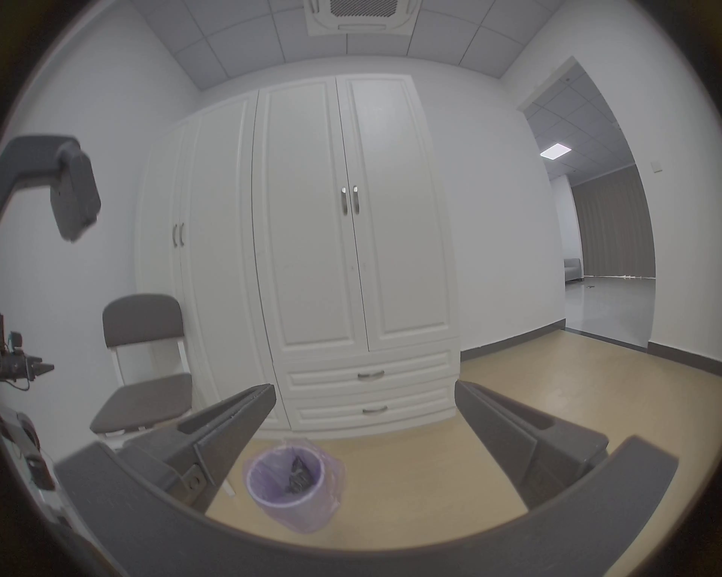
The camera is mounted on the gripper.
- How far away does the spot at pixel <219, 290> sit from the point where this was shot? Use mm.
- 703 mm
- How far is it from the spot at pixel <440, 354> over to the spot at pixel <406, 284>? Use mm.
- 339 mm
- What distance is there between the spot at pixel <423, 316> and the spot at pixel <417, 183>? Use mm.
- 540 mm
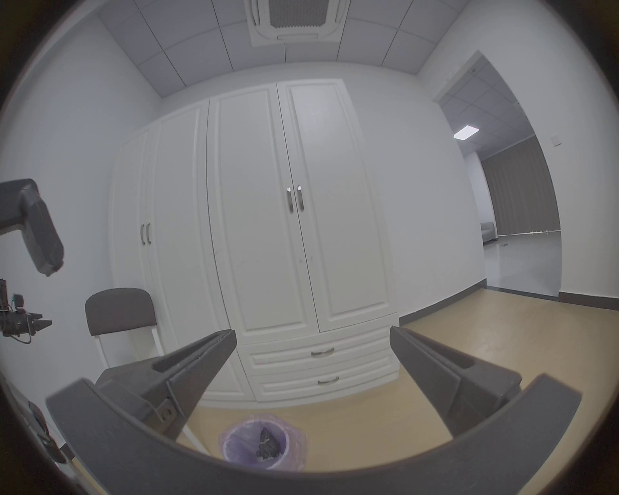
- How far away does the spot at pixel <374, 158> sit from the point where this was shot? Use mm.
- 1277 mm
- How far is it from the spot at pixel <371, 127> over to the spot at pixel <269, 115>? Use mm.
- 1079 mm
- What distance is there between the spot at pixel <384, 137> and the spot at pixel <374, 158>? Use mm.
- 285 mm
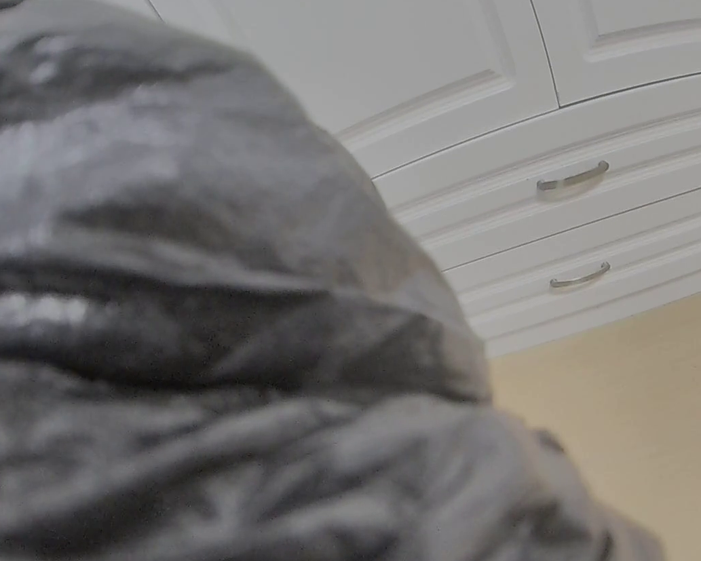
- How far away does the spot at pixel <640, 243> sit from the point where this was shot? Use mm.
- 496 mm
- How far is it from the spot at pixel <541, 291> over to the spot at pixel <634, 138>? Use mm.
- 285 mm
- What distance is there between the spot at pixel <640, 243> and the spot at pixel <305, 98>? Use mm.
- 565 mm
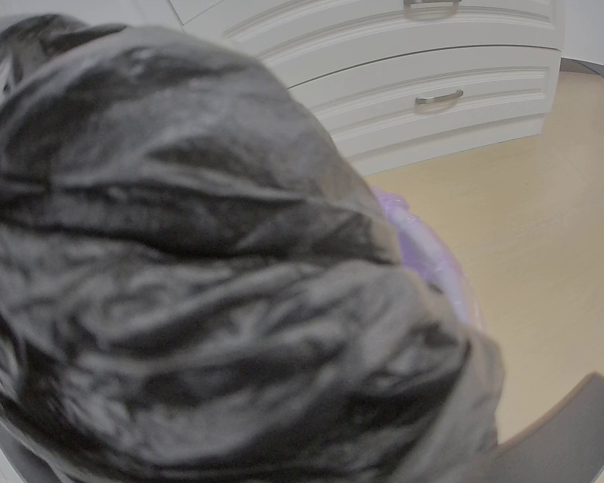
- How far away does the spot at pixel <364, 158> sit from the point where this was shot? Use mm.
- 434 mm
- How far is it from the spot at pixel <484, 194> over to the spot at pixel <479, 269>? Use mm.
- 179 mm
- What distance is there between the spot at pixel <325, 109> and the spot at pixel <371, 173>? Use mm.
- 204 mm
